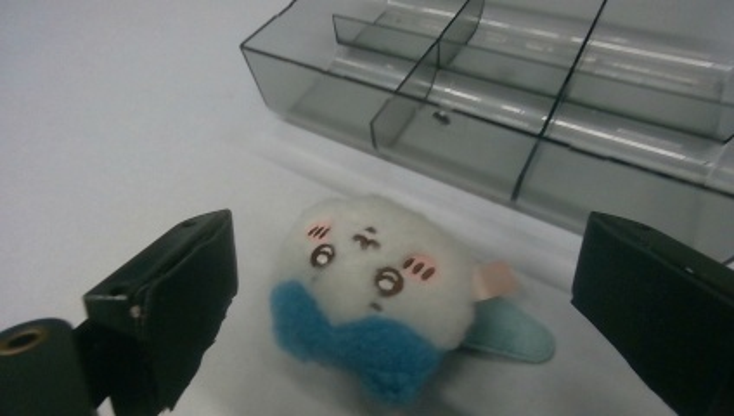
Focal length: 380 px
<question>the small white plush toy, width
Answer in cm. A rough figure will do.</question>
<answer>It's about 6 cm across.</answer>
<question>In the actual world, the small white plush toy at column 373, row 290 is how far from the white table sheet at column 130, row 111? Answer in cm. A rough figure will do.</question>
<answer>The distance is about 19 cm.</answer>
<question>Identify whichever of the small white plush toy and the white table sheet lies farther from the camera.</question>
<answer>the white table sheet</answer>
